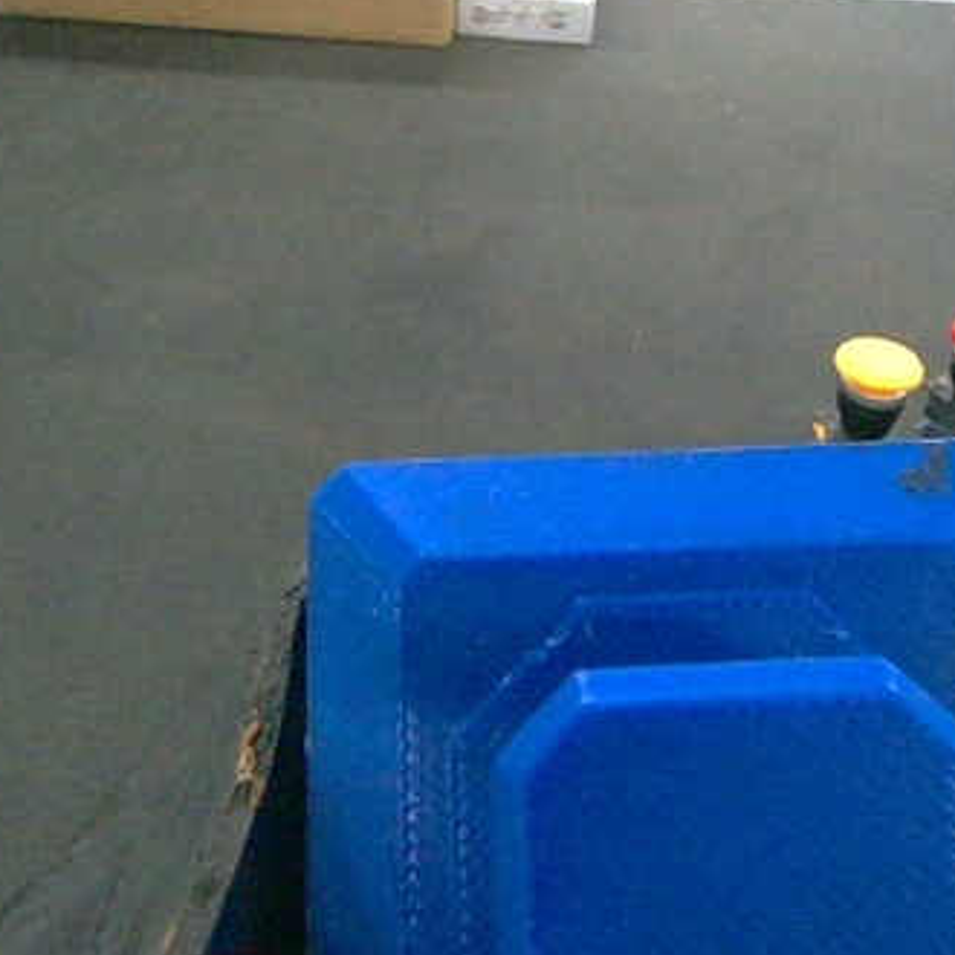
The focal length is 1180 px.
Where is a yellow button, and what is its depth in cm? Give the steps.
Location: (881, 368)
Opposite edges: (837, 368), (921, 368)
Apparent size = 921 - 837 = 84 px
Real size ≈ 3.9 cm
Distance from the camera = focal length × real size / apparent size = 1180 × 3.9 / 84 = 54.8 cm
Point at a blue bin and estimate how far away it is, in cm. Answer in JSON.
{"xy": [664, 716], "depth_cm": 6.2}
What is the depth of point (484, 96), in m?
1.056
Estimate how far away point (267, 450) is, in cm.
58.0
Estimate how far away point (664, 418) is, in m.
0.621
